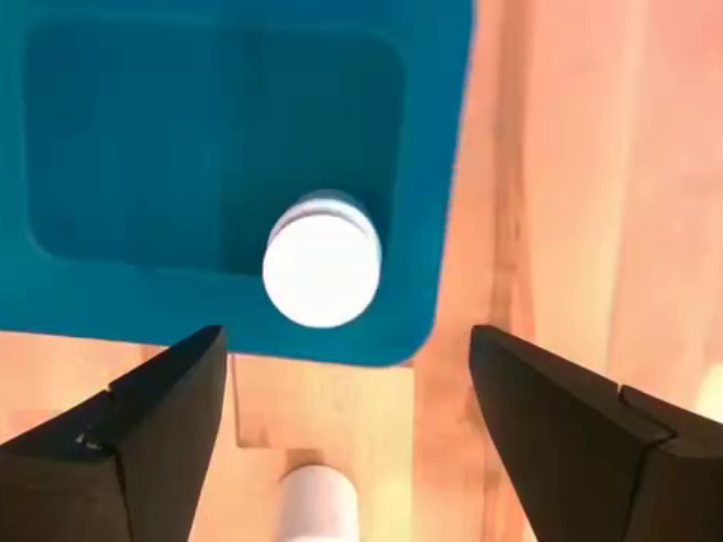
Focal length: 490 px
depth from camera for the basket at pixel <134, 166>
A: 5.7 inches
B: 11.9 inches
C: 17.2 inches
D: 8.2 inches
D
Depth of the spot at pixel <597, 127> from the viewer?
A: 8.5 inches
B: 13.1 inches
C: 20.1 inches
A
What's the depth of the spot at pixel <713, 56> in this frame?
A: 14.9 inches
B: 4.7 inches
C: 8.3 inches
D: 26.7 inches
C
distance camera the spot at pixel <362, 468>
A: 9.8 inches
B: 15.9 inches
A
